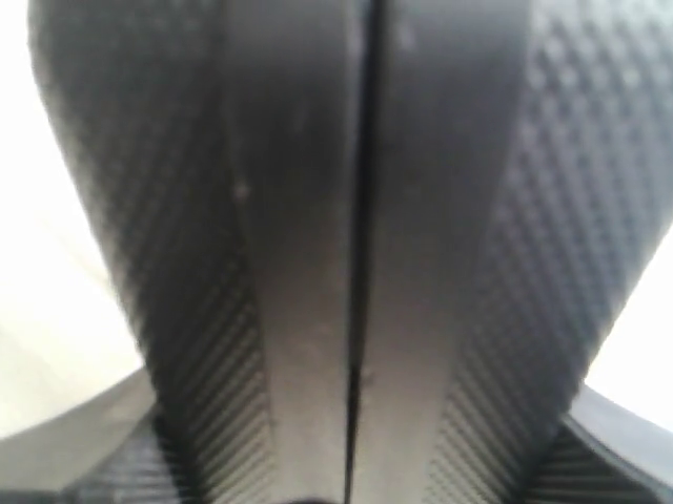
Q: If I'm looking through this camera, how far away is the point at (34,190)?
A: Roughly 24.1 centimeters from the viewpoint.
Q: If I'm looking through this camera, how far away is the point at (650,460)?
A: Roughly 6.1 centimeters from the viewpoint.
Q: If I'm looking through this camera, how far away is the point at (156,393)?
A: Roughly 7.6 centimeters from the viewpoint.
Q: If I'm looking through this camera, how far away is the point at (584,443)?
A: Roughly 6.7 centimeters from the viewpoint.
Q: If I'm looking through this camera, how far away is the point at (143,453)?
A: Roughly 6.4 centimeters from the viewpoint.
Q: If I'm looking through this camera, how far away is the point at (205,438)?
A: Roughly 8.0 centimeters from the viewpoint.
